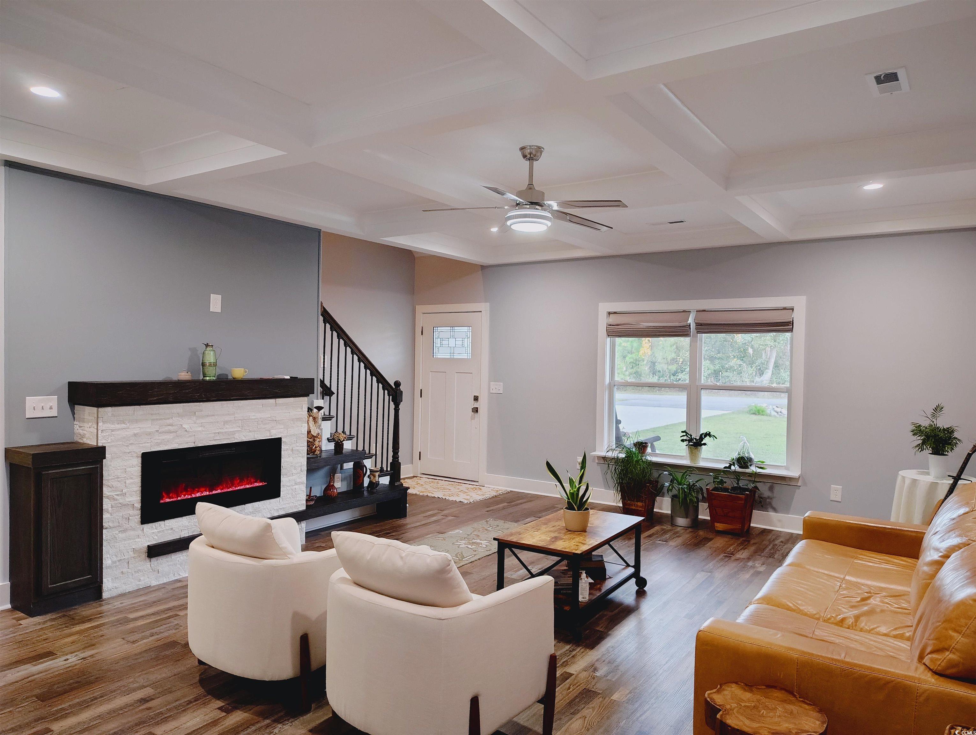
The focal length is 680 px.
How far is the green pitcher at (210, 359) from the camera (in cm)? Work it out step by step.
Edge pixels: (209, 342), (209, 380)
True size ~ 26.4 cm
Apparent size = 380 - 342 = 38 px
Depth = focal length * true size / apparent size = 680 * 26.4 / 38 = 472.4 cm
